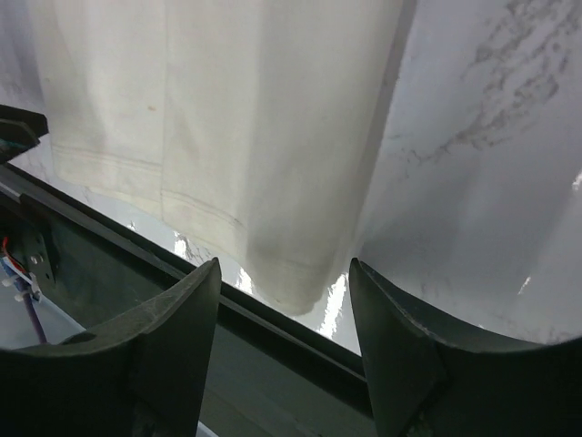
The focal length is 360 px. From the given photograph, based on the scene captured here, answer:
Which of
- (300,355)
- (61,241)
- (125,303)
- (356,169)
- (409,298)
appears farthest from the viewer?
(61,241)

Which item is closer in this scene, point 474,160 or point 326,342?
point 474,160

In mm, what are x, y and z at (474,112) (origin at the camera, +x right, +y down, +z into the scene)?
(56, -32, 106)

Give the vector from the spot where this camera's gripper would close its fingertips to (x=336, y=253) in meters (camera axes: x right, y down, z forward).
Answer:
(0.022, -0.006, 0.005)

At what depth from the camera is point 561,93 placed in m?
0.09

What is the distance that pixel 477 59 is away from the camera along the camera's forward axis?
0.10 m

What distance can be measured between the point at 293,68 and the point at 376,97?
34 millimetres

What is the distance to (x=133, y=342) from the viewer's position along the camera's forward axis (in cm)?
7.0

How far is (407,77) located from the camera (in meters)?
0.11

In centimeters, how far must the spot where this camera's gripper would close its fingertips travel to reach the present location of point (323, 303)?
3.3

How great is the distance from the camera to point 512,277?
0.12 meters

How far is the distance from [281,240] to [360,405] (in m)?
0.10

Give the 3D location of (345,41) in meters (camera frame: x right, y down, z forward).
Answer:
(0.019, -0.060, 0.119)

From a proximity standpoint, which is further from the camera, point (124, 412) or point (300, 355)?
point (300, 355)

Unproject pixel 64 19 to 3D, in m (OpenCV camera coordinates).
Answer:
(-0.126, -0.111, 0.196)

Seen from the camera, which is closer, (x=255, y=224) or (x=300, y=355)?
(x=255, y=224)

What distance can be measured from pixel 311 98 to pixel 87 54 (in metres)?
0.14

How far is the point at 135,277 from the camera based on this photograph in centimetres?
25.9

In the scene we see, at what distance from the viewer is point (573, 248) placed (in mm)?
105

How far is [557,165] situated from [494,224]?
0.081 ft

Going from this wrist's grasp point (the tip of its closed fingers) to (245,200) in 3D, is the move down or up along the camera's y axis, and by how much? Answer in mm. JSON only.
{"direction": "up", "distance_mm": 30}

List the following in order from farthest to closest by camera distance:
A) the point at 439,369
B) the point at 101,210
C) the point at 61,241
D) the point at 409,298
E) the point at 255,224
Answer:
the point at 61,241
the point at 101,210
the point at 255,224
the point at 409,298
the point at 439,369

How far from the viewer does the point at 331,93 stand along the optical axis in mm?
128

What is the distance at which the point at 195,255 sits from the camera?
21.2 centimetres

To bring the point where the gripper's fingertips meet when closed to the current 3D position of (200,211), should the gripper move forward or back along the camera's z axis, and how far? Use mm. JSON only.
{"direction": "forward", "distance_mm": 44}

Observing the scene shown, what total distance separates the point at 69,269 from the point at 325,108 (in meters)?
0.29

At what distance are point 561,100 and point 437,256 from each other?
0.06 m
